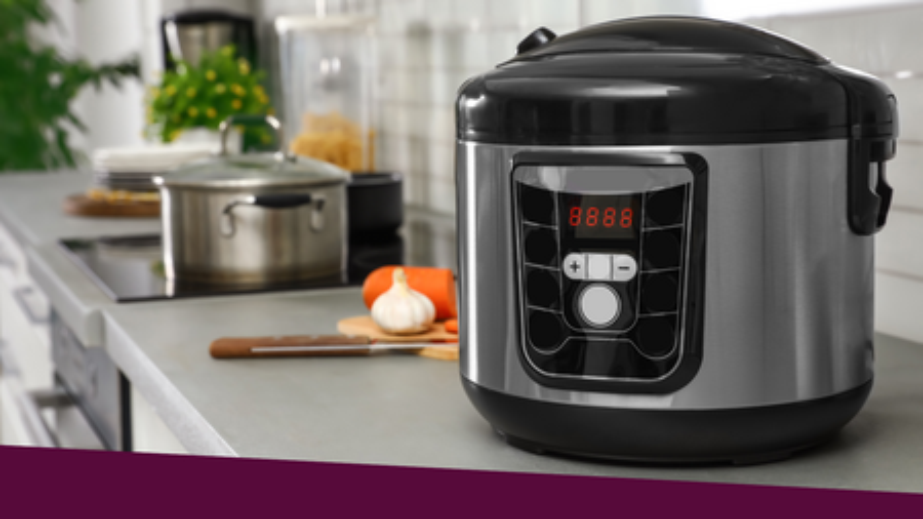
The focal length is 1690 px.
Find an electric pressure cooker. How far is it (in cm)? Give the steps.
Location: (669, 243)
Edges: (612, 456), (727, 25)
Size in the image = sqrt((727 - 612)**2 + (456 - 25)**2) = 446 px
Actual size ~ 29.5 cm
Depth = focal length * actual size / size in the image = 1690 * 29.5 / 446 = 111.8 cm
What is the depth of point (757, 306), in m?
1.111
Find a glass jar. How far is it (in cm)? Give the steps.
Location: (329, 89)
Edges: (316, 17), (341, 167)
Size in the image = sqrt((341 - 316)**2 + (167 - 17)**2) = 152 px
Actual size ~ 22.7 cm
Depth = focal length * actual size / size in the image = 1690 * 22.7 / 152 = 252.4 cm
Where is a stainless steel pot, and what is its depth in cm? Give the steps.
Location: (253, 218)
Edges: (163, 220), (345, 216)
Size in the image = sqrt((345 - 163)**2 + (220 - 216)**2) = 182 px
Actual size ~ 18.8 cm
Depth = focal length * actual size / size in the image = 1690 * 18.8 / 182 = 174.6 cm
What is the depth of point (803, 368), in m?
1.122
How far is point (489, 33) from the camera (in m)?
2.210
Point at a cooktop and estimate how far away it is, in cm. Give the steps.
Location: (150, 282)
Edges: (81, 265), (405, 261)
Size in the image = sqrt((405 - 81)**2 + (265 - 261)**2) = 324 px
Actual size ~ 37.0 cm
Depth = focal length * actual size / size in the image = 1690 * 37.0 / 324 = 193.0 cm
